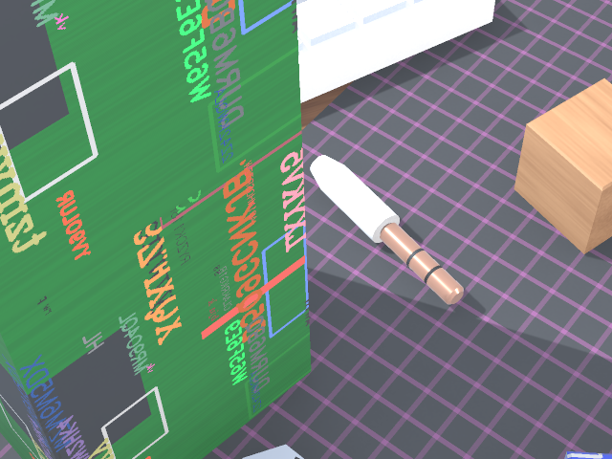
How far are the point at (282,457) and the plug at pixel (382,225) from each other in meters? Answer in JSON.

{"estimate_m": 0.077}

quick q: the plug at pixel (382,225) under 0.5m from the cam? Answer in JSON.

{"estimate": true}

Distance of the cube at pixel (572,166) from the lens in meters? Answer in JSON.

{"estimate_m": 0.311}

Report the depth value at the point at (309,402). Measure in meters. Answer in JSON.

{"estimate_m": 0.302}

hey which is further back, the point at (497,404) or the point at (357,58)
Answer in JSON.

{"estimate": "point at (357,58)"}

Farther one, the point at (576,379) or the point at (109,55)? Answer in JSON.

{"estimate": "point at (576,379)"}

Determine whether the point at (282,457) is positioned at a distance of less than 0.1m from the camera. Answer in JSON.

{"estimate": false}

